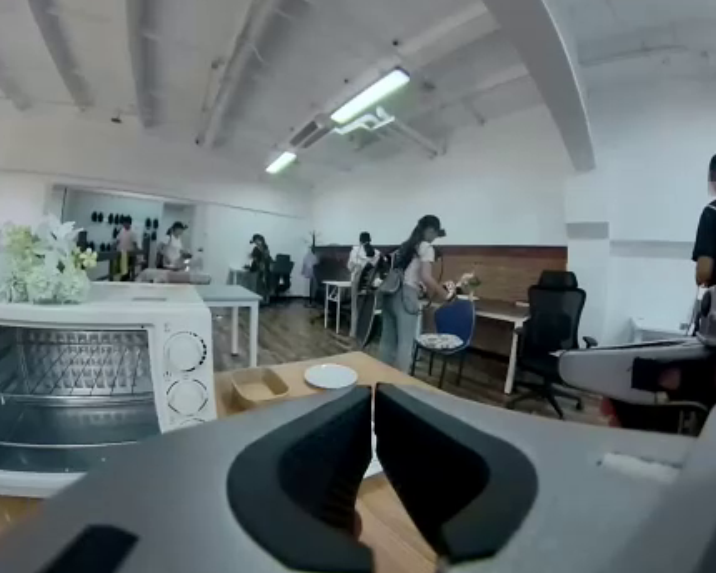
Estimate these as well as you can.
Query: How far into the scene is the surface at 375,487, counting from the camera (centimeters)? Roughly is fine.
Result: 35 centimeters
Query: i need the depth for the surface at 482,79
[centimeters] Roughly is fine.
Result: 201 centimeters
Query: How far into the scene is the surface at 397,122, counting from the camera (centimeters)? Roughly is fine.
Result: 252 centimeters
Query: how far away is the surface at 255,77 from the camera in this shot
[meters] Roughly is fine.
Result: 2.55 meters
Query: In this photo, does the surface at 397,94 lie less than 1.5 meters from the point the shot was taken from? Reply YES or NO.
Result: NO
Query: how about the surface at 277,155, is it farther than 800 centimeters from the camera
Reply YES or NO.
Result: NO
